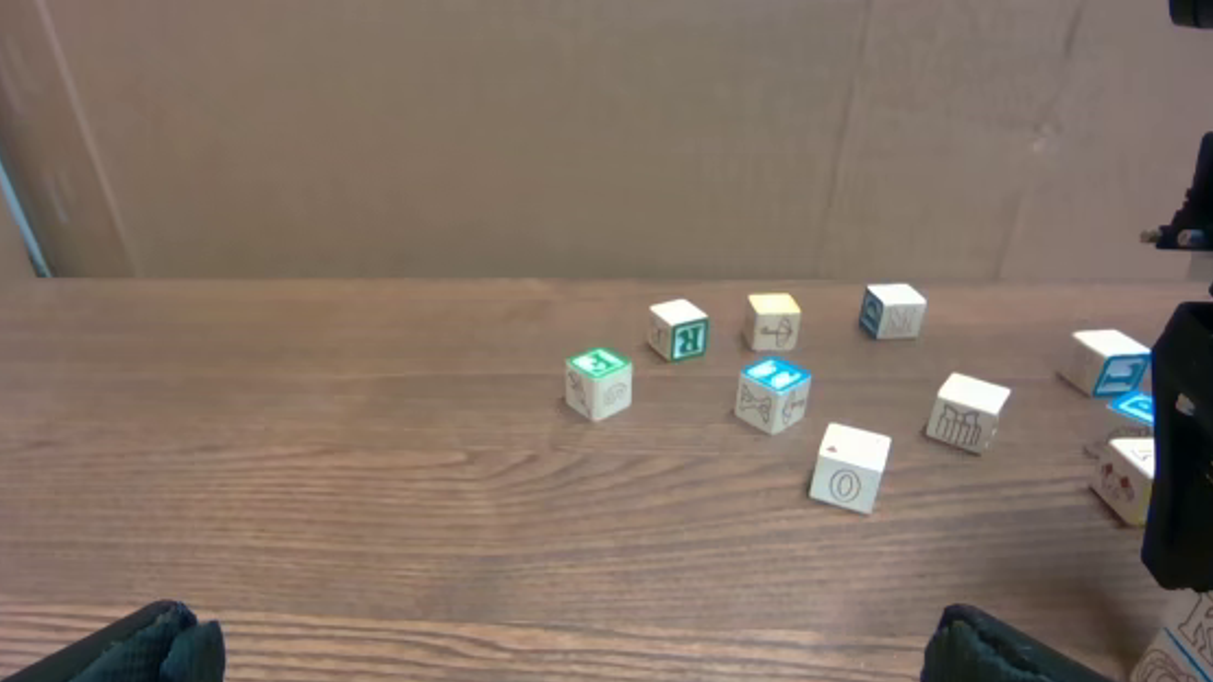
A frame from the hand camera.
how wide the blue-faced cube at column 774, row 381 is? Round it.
4 centimeters
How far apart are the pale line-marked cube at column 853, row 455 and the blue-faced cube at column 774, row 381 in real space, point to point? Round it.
7 centimeters
